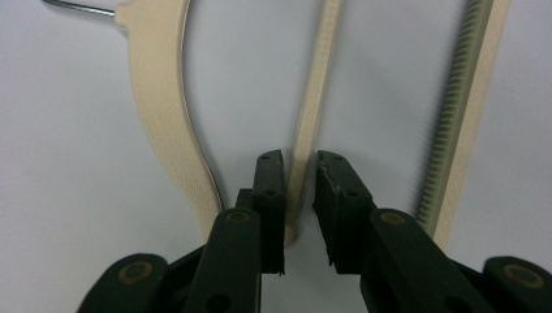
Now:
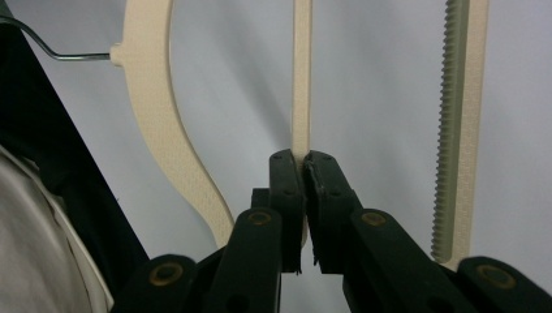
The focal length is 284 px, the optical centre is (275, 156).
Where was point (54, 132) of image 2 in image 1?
out of view
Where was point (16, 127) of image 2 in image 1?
out of view
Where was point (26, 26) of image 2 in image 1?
out of view
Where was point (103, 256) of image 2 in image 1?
out of view
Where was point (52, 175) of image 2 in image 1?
out of view
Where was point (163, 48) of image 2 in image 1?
moved
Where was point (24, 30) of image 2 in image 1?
out of view
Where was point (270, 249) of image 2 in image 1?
on the gripper
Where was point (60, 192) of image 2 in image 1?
out of view
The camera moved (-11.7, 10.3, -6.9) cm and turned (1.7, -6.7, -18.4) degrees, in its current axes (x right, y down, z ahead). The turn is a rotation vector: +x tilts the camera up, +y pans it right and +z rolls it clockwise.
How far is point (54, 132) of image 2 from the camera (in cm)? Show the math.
Same point in image 1: out of view, so can't triangulate
Depth by eye ≈ 26.7 cm
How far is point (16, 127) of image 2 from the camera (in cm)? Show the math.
Same point in image 1: out of view, so can't triangulate
Depth by eye ≈ 27.1 cm
